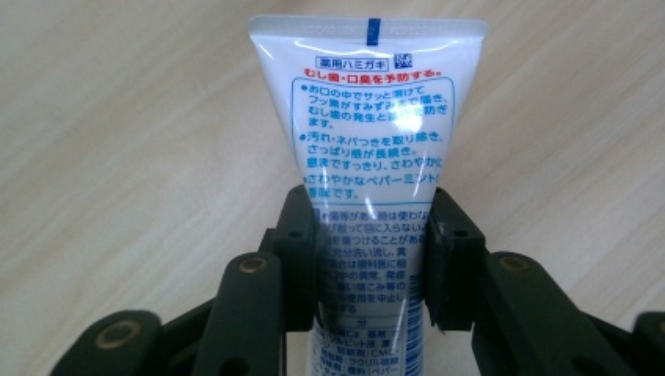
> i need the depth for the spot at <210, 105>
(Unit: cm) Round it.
roughly 14 centimetres
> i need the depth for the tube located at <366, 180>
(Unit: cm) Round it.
roughly 8 centimetres
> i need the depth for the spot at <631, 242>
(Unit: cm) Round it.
roughly 14 centimetres
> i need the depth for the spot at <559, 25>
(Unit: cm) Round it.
roughly 14 centimetres
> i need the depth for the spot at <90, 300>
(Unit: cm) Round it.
roughly 14 centimetres
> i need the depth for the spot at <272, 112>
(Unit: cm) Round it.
roughly 14 centimetres
